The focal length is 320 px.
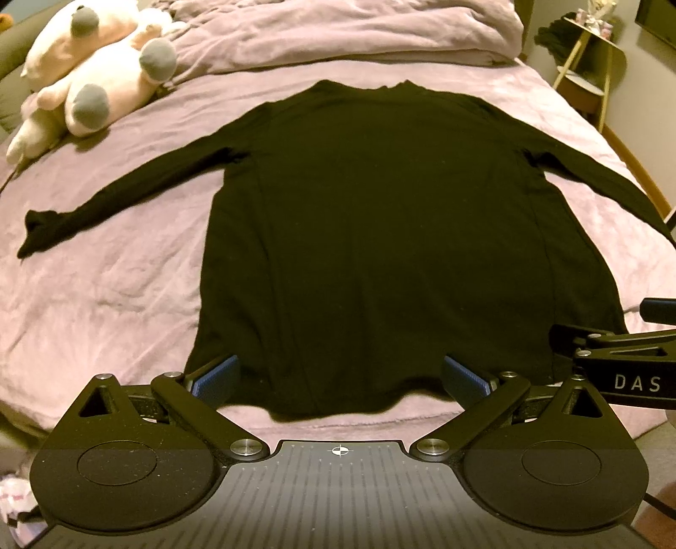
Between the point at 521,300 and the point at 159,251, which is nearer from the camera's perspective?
the point at 521,300

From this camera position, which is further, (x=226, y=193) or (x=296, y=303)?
(x=226, y=193)

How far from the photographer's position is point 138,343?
26.5 centimetres

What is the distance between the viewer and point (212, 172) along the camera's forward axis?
1.257 ft

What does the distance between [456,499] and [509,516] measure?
1.1 cm

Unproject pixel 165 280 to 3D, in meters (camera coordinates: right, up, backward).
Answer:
(-0.182, -0.001, -0.298)

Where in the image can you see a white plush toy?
(93, 71)

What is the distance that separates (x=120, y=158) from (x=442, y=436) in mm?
614

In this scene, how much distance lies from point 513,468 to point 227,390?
104mm

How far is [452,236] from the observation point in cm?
30.7

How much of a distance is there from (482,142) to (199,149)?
1.395 feet

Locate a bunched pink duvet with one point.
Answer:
(347, 30)

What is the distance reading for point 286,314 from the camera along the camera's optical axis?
0.27 m

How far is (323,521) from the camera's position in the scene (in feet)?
0.14

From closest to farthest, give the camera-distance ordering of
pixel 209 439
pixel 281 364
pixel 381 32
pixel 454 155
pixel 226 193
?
pixel 209 439 → pixel 281 364 → pixel 226 193 → pixel 454 155 → pixel 381 32

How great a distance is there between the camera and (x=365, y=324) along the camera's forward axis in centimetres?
26.5

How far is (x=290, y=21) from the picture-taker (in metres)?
0.60

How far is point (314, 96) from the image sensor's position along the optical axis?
475 millimetres

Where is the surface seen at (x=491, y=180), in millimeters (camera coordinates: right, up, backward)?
(194, 126, -355)
